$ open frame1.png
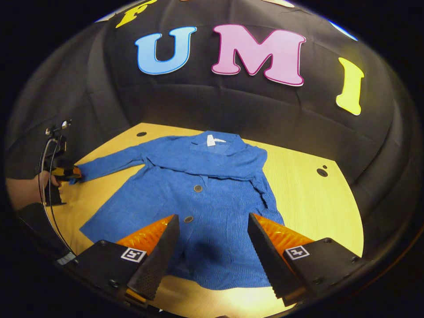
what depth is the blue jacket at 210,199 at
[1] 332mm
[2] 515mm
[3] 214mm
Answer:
1
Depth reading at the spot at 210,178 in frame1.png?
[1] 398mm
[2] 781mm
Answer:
1
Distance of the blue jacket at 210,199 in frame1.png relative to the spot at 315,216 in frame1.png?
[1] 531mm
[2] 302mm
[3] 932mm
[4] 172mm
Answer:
2
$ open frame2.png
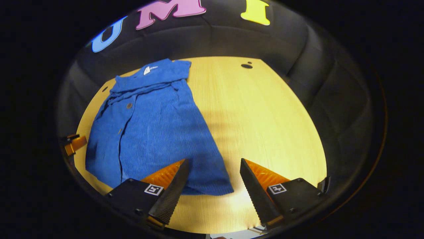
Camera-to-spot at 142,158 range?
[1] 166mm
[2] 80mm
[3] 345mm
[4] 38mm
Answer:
1
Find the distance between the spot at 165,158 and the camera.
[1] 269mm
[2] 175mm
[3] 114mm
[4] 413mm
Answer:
2
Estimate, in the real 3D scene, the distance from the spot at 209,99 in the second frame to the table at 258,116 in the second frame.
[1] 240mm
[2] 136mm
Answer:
2
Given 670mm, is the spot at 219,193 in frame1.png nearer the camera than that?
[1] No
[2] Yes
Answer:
2
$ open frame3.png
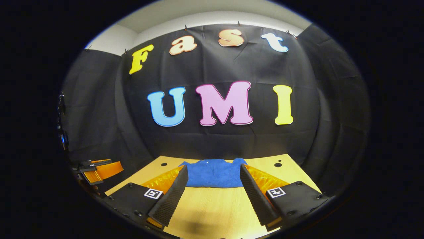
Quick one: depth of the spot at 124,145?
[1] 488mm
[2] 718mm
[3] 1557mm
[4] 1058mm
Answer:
2
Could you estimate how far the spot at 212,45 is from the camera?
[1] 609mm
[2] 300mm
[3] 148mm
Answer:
1
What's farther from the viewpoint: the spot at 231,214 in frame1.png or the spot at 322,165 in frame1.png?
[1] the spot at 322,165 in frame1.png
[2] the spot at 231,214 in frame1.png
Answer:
1
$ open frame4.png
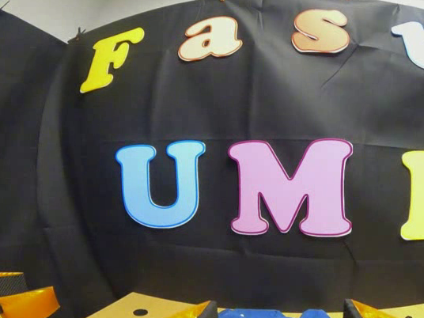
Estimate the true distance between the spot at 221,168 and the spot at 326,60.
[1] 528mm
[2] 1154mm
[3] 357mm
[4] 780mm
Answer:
1
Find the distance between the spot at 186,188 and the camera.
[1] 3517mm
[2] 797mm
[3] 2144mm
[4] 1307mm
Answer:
2
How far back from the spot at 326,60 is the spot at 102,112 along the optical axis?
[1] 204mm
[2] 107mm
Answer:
1
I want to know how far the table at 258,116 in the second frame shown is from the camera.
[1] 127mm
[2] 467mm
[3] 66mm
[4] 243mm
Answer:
4
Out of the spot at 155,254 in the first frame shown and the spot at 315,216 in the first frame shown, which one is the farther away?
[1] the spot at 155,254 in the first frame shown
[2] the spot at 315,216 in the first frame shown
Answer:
2
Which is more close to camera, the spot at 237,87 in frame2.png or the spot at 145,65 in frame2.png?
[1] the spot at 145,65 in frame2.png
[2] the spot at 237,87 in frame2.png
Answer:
2
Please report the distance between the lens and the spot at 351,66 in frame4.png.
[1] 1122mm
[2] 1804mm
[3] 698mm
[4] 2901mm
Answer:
3
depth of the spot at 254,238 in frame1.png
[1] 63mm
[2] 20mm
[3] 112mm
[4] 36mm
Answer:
3
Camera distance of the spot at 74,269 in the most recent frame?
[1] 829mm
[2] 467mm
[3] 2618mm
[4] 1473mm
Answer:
1
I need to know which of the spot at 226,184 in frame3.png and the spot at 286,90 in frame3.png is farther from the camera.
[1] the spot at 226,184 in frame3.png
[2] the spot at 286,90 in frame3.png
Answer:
2
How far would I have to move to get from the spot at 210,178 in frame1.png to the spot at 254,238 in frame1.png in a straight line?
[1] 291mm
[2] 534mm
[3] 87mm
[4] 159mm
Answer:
1
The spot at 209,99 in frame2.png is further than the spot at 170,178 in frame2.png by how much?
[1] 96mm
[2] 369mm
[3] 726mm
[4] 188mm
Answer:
4
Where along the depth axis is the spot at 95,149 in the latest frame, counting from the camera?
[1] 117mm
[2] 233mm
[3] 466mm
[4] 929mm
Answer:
4
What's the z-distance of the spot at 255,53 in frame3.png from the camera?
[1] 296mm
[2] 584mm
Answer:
2
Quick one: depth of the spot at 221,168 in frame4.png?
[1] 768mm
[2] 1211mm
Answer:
1
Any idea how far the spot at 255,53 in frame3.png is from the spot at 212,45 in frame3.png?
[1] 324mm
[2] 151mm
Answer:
1
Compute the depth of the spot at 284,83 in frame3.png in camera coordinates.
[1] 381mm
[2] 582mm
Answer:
2
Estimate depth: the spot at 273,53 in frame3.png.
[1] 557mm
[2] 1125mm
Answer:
1
